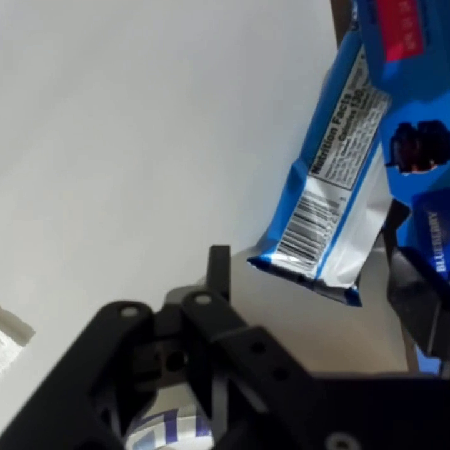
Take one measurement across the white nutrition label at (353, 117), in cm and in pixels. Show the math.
True size ≈ 1.7 cm
Opposite edges: (335, 110), (377, 127)
Size in pixels = √((377 − 335)² + (127 − 110)²) = 45 px
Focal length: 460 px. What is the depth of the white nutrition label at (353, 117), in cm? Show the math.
Distance from the camera = focal length × true size ÷ size in pixels = 460 × 1.7 ÷ 45 = 17.4 cm
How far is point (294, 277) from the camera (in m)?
0.188
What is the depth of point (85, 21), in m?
0.187
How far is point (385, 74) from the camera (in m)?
0.169
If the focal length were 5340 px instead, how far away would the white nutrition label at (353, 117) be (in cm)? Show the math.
Distance from the camera = focal length × true size ÷ size in pixels = 5340 × 1.7 ÷ 45 = 201.7 cm
